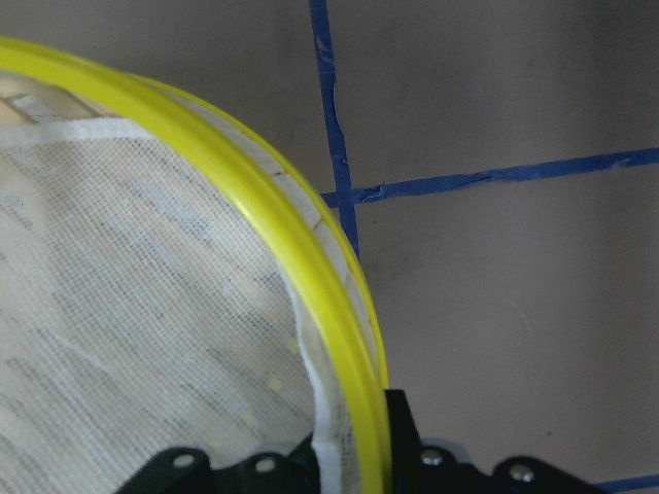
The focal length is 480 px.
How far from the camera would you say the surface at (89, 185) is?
0.179 metres

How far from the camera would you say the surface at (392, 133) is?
0.296 metres

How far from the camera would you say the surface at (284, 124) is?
0.293 metres

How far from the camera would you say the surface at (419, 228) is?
0.308 metres

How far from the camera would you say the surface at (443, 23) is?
0.284 metres

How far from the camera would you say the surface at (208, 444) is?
0.189 metres

